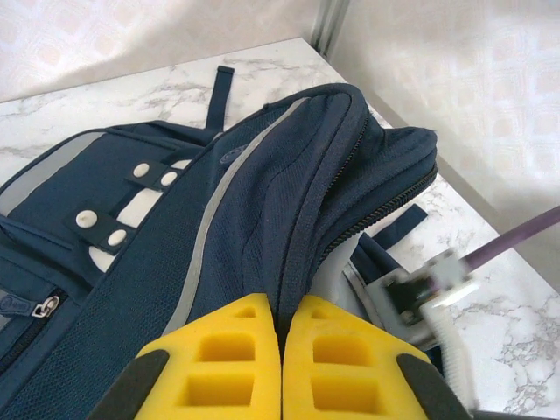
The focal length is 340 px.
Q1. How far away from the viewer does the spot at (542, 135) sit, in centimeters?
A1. 40.9 cm

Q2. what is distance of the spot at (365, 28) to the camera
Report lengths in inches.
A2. 22.2 in

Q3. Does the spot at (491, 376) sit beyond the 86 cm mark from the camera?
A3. nope

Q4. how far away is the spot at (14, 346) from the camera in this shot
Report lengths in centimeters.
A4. 21.7 cm

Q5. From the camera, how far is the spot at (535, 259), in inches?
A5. 18.5 in

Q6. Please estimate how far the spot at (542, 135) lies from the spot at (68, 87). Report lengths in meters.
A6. 0.606 m

